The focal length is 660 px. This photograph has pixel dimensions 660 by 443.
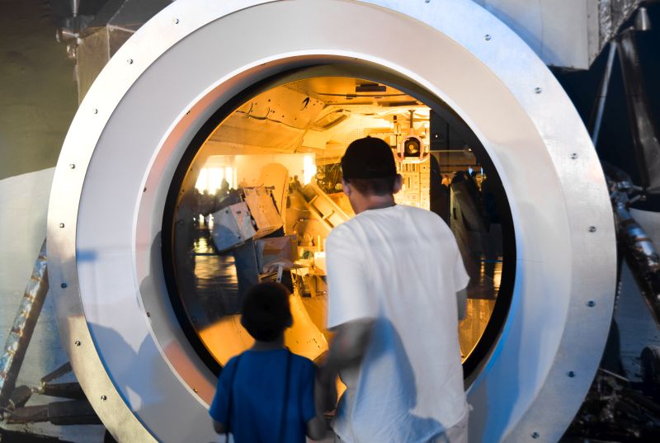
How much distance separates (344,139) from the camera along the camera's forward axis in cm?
549

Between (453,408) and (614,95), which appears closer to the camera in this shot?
(453,408)

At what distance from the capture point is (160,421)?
2.52 metres

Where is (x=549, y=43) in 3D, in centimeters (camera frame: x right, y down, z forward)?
(71, -58, 214)

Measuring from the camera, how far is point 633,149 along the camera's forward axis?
2072mm

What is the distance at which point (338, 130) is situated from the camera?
527 cm

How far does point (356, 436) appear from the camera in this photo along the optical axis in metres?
1.70

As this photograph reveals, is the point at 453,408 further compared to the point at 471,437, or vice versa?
the point at 471,437

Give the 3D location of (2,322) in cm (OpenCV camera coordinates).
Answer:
(-138, 42, 277)

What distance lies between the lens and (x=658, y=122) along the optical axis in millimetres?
2061

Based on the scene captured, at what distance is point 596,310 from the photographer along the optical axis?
2018 millimetres

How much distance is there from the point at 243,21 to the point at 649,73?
1355mm

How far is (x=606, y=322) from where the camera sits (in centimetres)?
201

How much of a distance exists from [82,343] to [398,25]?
1.64 metres

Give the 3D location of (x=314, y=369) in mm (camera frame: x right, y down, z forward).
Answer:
(-41, 395, 1761)

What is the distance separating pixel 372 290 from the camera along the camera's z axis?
166cm

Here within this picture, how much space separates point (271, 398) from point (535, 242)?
996 millimetres

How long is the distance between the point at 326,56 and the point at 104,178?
961 millimetres

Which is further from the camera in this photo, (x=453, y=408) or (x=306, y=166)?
(x=306, y=166)

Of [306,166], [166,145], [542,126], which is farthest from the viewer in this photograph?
[306,166]

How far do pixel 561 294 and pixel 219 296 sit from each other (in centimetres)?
213

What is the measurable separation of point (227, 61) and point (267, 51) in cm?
16

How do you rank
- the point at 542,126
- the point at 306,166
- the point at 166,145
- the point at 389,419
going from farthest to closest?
the point at 306,166 → the point at 166,145 → the point at 542,126 → the point at 389,419
